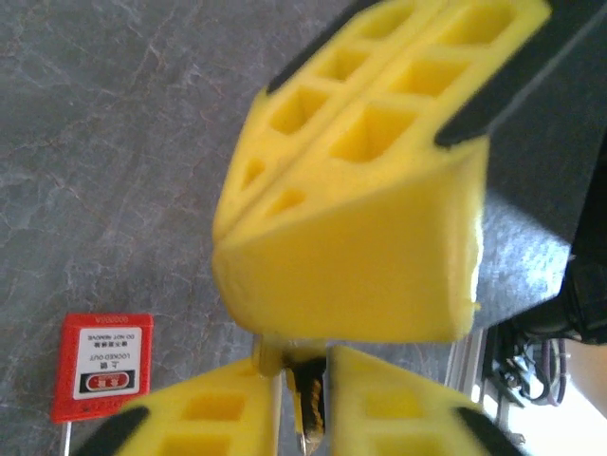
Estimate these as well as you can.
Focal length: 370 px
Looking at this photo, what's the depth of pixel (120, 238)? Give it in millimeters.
211 mm.
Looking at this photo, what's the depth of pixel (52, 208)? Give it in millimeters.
196 mm.
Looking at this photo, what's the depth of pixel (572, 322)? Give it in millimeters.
365 mm.
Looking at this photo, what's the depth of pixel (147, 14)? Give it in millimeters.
273 mm.
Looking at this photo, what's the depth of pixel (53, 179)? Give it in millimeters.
201 mm.
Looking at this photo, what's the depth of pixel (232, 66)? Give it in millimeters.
307 mm.
